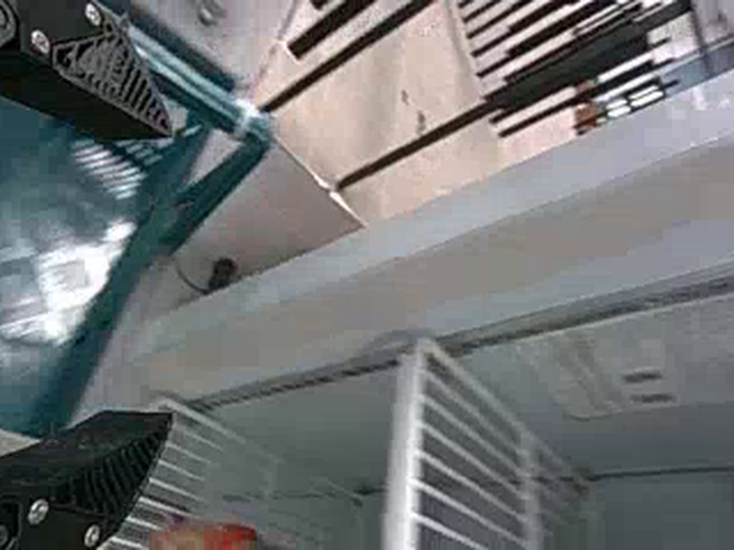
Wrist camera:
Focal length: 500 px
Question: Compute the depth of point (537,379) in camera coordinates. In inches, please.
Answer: 14in.

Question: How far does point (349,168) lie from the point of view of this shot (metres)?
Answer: 1.38m.

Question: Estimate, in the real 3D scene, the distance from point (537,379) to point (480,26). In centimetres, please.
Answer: 306cm.

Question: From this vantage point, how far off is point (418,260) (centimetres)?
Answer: 28cm.

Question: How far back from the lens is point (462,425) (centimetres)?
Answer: 34cm.

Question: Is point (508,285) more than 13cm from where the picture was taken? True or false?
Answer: True.

